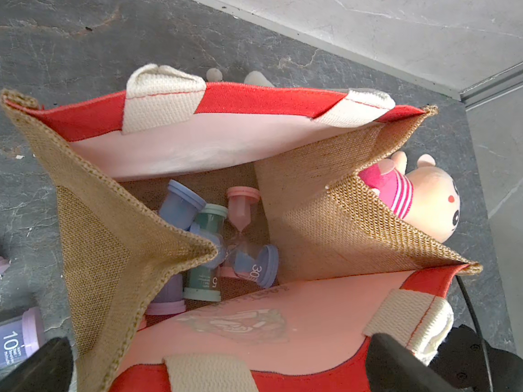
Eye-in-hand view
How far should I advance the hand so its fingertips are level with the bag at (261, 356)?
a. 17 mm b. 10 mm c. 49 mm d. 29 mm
c. 49 mm
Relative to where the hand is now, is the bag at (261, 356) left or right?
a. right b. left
a. right
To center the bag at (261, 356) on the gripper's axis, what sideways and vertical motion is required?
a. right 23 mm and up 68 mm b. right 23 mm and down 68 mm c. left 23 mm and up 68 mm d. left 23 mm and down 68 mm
b. right 23 mm and down 68 mm
